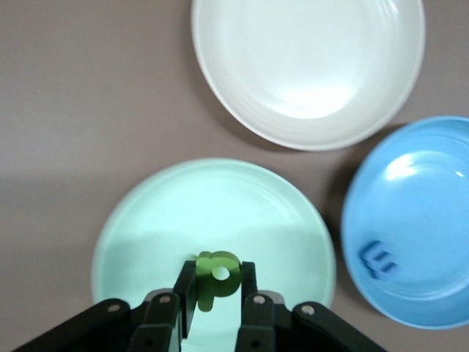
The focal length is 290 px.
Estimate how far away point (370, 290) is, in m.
0.259
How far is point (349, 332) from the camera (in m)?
0.097
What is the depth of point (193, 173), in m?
0.238
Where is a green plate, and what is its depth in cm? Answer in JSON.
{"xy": [213, 199], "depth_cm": 25.0}
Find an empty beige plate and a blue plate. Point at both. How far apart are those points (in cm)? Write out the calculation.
Empty beige plate: at (308, 66), depth ≈ 25.6 cm
Blue plate: at (432, 199), depth ≈ 27.8 cm
Offset in the image plane ≈ 17.7 cm
Depth offset = 27.8 - 25.6 = 2.2 cm
Distance = √(offset in the image plane² + depth offset²) = √(17.7² + 2.2²) = 17.8 cm
